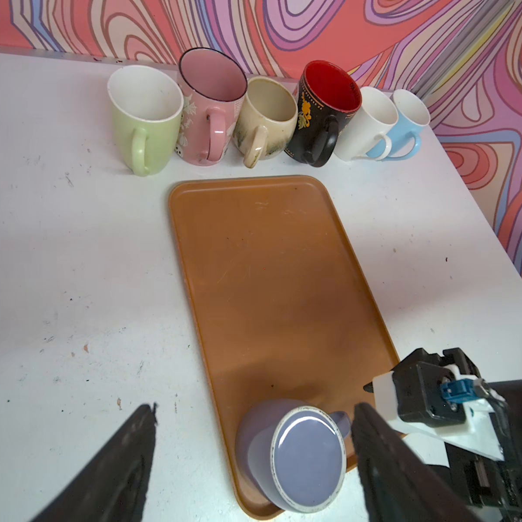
If the lens is focused on the lavender mug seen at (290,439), should I tell the photographer to turn the focus farther or nearer to sharpen the handle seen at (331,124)?
a) farther b) nearer
-> a
Would the lavender mug need a longer hook than the handle to pull it in to the camera?
a) no b) yes
-> a
Would pushing the handle toward the gripper mean moving it leftward in the camera's view?
a) yes b) no
-> a
